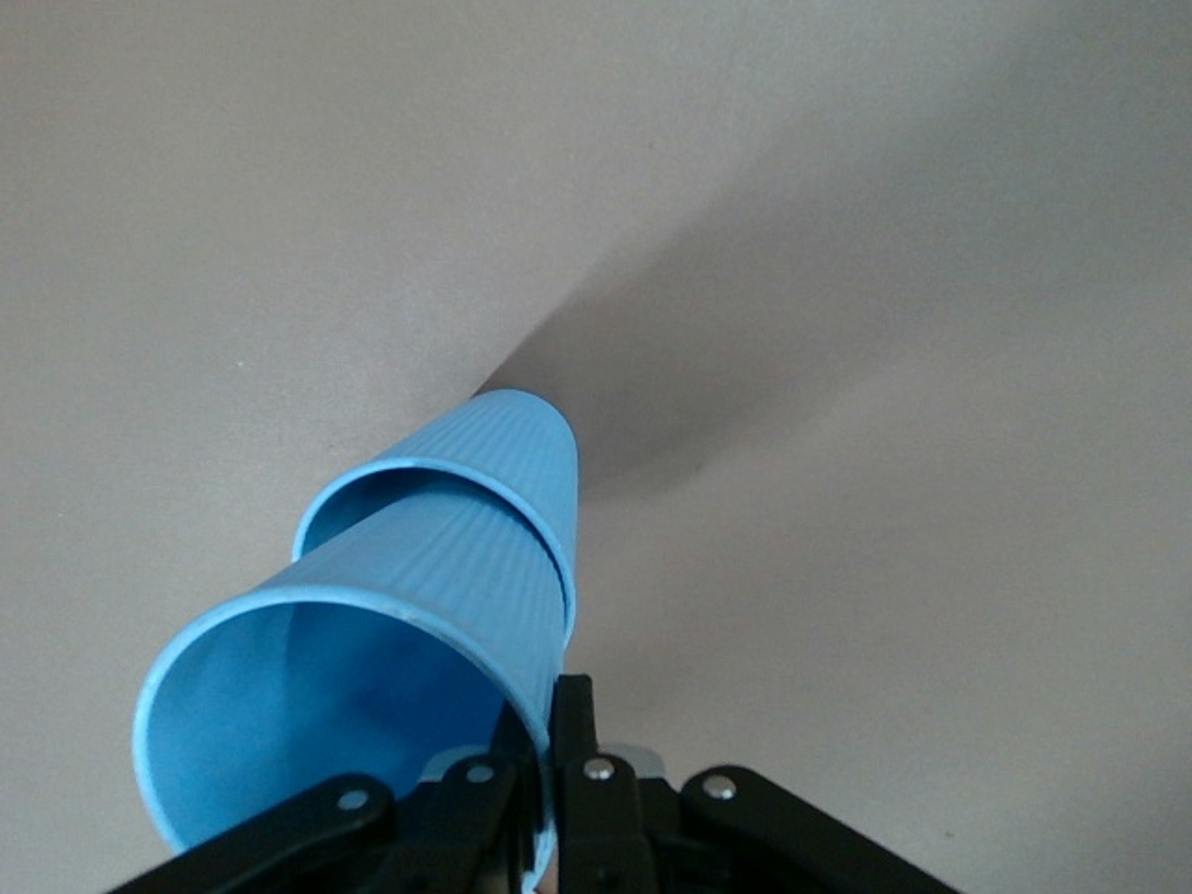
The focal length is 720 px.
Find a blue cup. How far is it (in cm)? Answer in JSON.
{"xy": [419, 613], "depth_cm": 13.1}
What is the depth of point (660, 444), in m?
0.30
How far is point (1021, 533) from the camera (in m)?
0.29
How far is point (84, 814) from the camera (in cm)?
41.9
